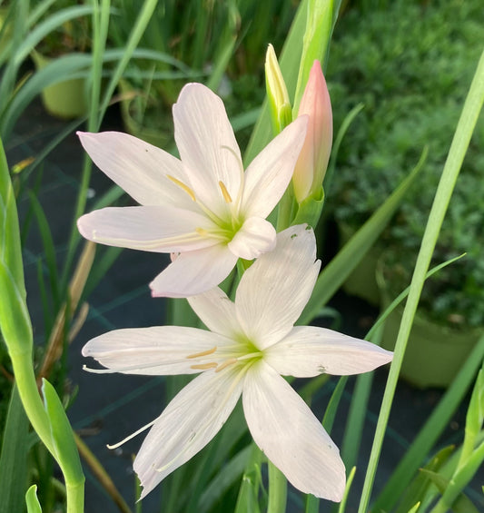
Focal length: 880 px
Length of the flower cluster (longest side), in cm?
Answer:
8.7 cm.
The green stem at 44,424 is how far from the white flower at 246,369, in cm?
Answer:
4.5 cm.
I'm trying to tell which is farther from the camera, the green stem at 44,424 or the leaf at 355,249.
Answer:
The leaf.
